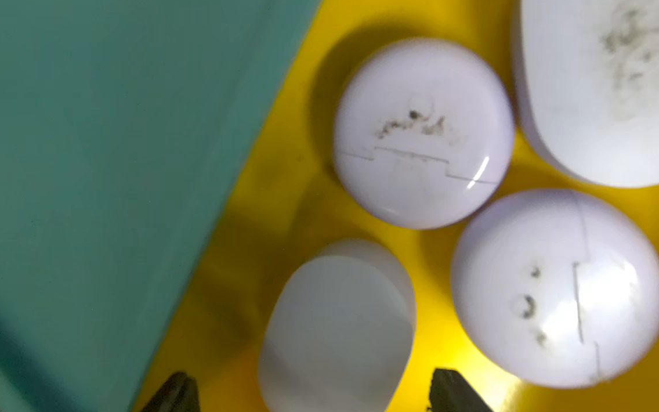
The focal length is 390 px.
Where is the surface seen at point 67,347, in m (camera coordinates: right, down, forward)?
(-0.060, 0.030, 0.090)

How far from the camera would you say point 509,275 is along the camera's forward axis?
10.4 centimetres

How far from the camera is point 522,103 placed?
0.314 feet

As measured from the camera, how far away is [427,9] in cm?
11.5

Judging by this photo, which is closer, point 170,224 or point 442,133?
point 170,224

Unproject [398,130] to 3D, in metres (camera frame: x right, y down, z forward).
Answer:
(0.018, -0.019, 0.104)

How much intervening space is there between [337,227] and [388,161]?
36mm

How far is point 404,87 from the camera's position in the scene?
101 mm

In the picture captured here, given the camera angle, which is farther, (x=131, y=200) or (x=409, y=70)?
(x=409, y=70)

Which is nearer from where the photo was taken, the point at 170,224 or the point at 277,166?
the point at 170,224

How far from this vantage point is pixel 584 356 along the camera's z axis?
4.10 inches

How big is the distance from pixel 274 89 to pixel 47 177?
60 millimetres

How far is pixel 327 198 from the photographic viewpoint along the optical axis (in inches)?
5.22

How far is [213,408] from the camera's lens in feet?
0.405

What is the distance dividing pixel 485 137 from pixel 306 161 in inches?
2.25

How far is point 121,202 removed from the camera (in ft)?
0.260

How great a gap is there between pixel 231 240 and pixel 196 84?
81 mm

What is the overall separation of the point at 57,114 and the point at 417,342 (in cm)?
12.2

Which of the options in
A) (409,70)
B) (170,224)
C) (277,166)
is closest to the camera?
(170,224)

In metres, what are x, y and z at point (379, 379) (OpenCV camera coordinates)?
(0.014, 0.045, 0.115)

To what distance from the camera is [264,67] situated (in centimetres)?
6.3

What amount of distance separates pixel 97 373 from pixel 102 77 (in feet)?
0.198

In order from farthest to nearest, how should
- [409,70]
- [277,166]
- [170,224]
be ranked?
[277,166]
[409,70]
[170,224]
